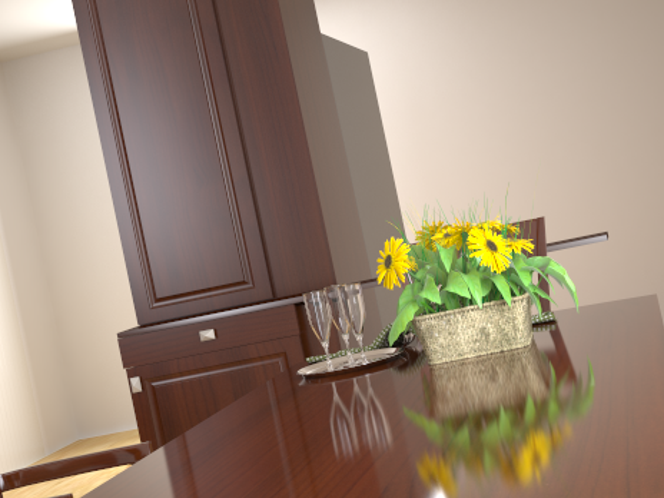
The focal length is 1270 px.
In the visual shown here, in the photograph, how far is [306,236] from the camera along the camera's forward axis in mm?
4413

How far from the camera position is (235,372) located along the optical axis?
4305 mm

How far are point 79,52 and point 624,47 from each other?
11.2 feet

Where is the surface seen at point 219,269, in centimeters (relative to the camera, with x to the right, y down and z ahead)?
(-39, 7, 447)

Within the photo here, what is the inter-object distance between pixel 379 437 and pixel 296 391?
0.61 meters

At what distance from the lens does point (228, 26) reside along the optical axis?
4.42 m

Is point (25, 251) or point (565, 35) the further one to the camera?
point (25, 251)

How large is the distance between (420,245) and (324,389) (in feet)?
1.04

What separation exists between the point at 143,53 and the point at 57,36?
3444mm

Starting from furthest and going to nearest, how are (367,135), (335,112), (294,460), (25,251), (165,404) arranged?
(25,251)
(367,135)
(335,112)
(165,404)
(294,460)

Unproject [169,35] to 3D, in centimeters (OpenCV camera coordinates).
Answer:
(-57, -75, 445)

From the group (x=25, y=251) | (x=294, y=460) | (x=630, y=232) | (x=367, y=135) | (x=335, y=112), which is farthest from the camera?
(x=25, y=251)

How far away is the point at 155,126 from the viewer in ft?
14.7

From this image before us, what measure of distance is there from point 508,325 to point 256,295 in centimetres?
244

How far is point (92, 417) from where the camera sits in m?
8.28

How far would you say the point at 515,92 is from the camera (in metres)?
7.52

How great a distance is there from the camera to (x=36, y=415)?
7.84 meters

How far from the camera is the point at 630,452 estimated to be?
1.17 meters

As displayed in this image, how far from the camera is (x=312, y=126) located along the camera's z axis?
4501mm

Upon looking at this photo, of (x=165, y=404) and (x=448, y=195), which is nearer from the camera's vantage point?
(x=165, y=404)

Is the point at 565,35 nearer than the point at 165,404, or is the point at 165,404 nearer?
the point at 165,404

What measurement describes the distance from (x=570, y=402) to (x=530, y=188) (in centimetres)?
615

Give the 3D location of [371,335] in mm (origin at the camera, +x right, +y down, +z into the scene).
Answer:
(150, 321, 4749)
